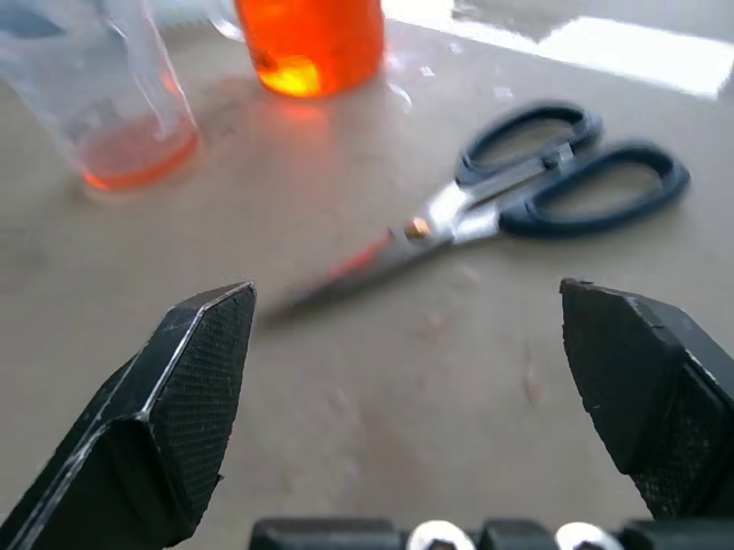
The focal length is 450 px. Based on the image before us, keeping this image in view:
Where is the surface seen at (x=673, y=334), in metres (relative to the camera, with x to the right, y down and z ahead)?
(0.047, 0.009, 0.068)

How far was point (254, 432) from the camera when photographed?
5.05 inches

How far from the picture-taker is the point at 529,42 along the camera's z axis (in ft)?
0.850

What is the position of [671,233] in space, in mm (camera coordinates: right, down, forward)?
(104, -15, 151)

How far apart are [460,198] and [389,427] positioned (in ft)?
0.309

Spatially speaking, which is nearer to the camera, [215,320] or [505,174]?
[215,320]

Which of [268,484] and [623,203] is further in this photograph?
[623,203]

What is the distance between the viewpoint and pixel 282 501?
0.116 m

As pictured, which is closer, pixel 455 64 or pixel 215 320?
pixel 215 320

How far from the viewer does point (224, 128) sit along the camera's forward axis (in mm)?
251

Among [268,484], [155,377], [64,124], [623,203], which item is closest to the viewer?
[155,377]

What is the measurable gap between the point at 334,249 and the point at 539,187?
0.081 m

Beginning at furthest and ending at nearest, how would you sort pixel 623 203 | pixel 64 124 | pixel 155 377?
pixel 64 124, pixel 623 203, pixel 155 377

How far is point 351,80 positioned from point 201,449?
0.781 ft

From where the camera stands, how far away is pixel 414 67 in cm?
26.3

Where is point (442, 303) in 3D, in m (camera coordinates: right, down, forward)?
(0.026, 0.008, 0.151)

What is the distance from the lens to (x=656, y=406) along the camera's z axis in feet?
0.224

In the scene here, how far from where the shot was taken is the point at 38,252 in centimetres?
19.8

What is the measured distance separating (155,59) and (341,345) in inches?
6.61

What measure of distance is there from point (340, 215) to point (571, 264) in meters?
0.088

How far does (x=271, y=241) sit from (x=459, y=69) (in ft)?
0.510

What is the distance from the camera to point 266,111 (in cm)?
25.6

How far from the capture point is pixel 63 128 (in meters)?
0.212
